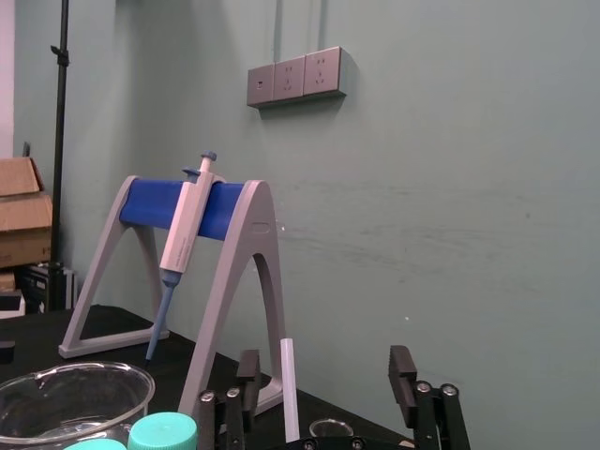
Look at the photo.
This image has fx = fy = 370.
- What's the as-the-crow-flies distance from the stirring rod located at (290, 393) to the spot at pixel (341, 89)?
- approx. 67.6 cm
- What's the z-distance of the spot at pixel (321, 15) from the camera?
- approx. 80.6 cm
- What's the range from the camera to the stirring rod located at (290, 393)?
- approx. 19.3 cm
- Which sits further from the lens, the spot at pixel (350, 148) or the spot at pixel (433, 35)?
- the spot at pixel (350, 148)
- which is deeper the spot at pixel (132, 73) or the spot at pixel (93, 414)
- the spot at pixel (132, 73)
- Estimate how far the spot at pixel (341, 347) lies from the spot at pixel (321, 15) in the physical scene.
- approx. 72.2 cm
